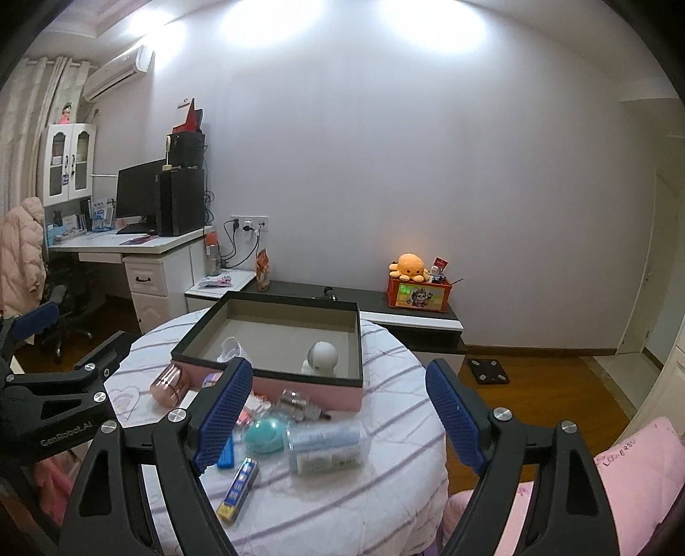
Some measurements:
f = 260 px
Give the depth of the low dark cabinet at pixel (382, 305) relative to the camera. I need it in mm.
1389 mm
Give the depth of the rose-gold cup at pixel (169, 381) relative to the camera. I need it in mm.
297 mm
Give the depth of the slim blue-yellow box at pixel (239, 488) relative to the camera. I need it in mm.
198 mm
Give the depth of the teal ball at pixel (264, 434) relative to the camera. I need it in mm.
264 mm
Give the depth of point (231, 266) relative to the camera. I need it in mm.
1584 mm
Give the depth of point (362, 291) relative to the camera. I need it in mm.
1545 mm
